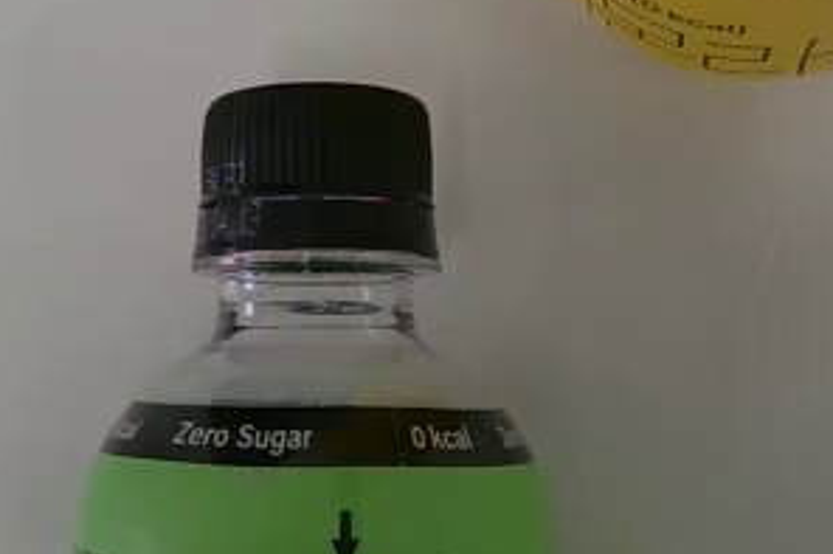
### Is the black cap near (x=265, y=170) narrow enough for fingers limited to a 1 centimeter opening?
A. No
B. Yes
A

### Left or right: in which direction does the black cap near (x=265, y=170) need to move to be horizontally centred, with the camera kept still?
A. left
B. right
B

